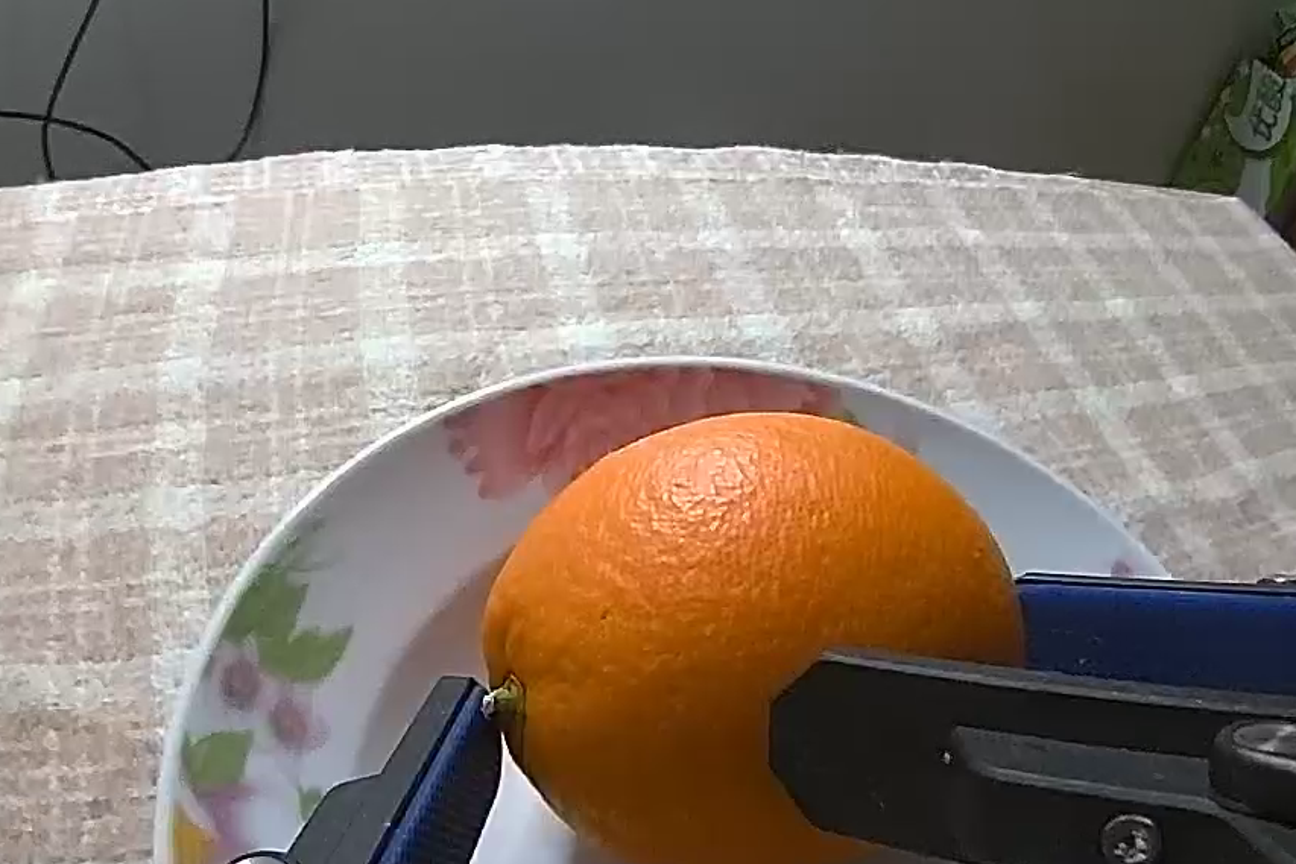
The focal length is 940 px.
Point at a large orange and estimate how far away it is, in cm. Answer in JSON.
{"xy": [742, 640], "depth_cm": 9.8}
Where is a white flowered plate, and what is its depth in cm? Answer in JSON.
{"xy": [271, 594], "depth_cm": 12.3}
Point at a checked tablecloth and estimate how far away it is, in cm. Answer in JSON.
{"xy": [12, 412], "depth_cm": 16.2}
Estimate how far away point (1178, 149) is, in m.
0.824
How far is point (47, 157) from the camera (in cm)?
40.3
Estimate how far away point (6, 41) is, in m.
0.352
